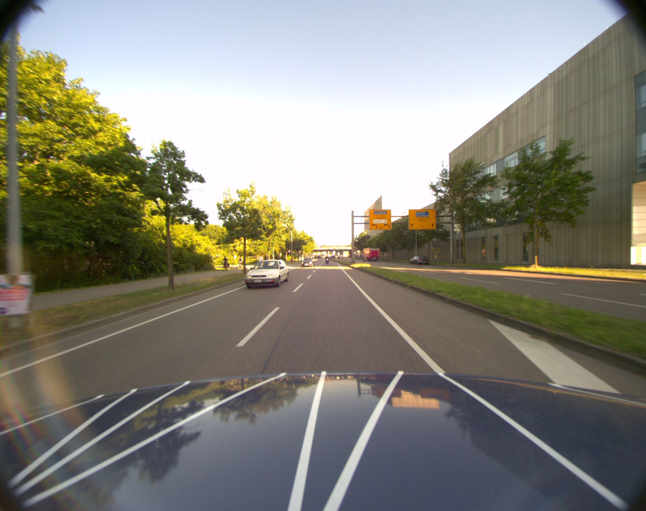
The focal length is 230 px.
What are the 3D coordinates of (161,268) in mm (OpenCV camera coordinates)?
(-13904, 882, 19381)

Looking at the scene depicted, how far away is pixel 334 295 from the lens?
31.2 ft

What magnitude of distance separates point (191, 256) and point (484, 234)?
41829 mm

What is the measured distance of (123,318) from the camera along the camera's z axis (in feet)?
20.3

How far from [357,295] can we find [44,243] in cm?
1350

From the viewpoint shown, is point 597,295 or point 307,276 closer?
point 597,295

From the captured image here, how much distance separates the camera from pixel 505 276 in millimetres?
17430

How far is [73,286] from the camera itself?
46.3 ft

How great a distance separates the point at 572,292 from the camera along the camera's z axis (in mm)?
9735

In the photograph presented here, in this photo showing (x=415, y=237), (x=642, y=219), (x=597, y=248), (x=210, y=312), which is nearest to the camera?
(x=210, y=312)

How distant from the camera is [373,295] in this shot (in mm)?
9244

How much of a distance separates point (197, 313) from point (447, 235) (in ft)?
139

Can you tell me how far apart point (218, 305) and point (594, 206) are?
33185 millimetres

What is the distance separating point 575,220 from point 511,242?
448 inches

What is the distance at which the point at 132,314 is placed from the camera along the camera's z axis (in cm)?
661

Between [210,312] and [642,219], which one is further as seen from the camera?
[642,219]

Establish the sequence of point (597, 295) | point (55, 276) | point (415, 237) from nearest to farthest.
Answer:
point (597, 295) → point (55, 276) → point (415, 237)

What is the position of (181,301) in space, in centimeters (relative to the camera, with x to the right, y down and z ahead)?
(-542, 163, 860)

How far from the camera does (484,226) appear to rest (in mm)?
30277

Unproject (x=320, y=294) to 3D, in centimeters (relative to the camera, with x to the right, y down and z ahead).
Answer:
(-18, 158, 988)

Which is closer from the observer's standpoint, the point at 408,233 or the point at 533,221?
the point at 533,221

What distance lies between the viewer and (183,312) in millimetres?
7227

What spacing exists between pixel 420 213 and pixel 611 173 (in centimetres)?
1734
